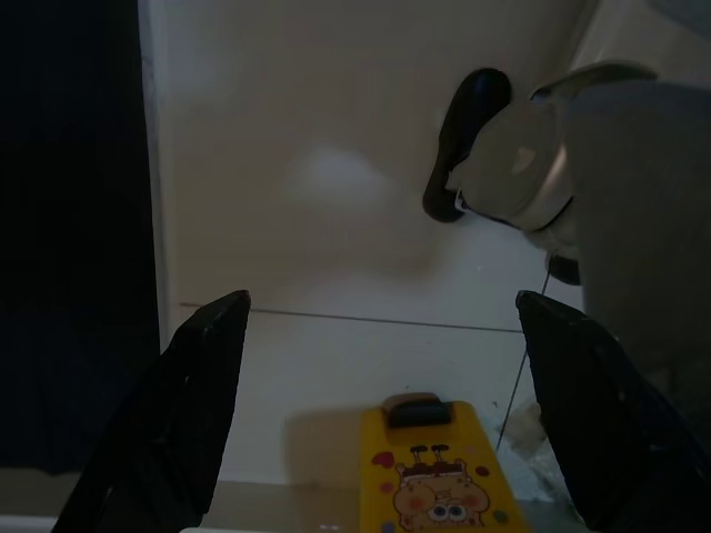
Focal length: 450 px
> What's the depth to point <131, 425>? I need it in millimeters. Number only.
67
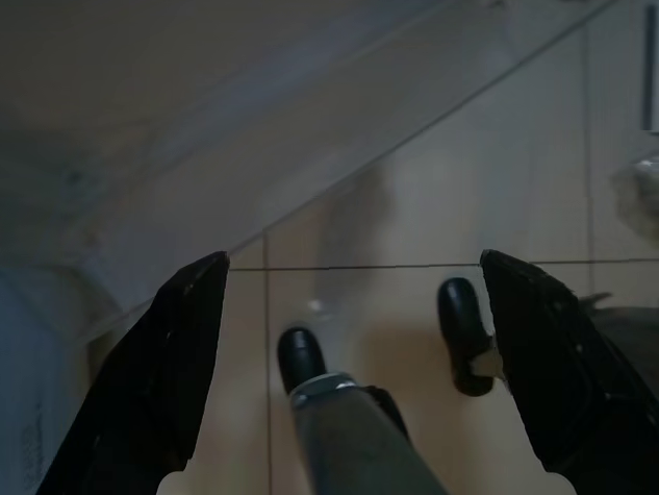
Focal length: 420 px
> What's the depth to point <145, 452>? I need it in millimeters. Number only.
71
